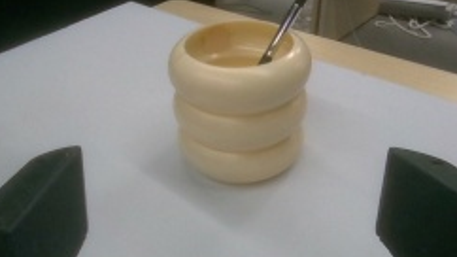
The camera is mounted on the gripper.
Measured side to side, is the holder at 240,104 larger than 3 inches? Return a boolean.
True
